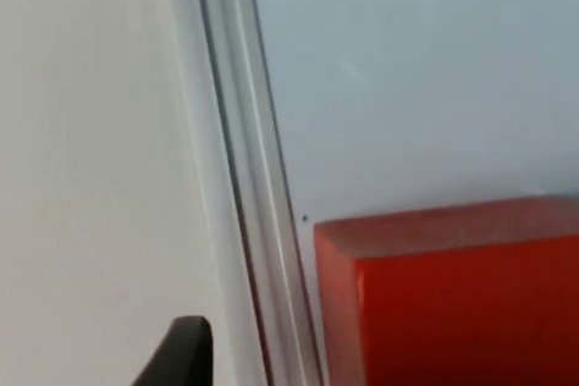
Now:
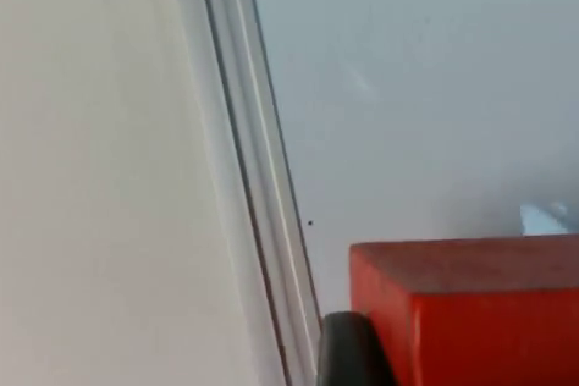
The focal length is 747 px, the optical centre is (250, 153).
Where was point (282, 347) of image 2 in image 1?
[269, 343]
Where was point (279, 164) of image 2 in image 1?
[271, 158]
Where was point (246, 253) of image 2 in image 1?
[235, 247]
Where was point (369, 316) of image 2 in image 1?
on the gripper
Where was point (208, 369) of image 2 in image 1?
hidden
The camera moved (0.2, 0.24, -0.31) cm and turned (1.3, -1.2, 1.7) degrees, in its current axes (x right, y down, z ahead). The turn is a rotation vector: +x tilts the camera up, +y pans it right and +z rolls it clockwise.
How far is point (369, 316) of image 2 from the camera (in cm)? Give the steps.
Same point in image 1: it moves with the camera, so can't triangulate
Depth ≈ 11.2 cm
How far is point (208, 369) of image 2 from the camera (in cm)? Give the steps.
Same point in image 1: hidden, so can't triangulate
Depth ≈ 17.9 cm
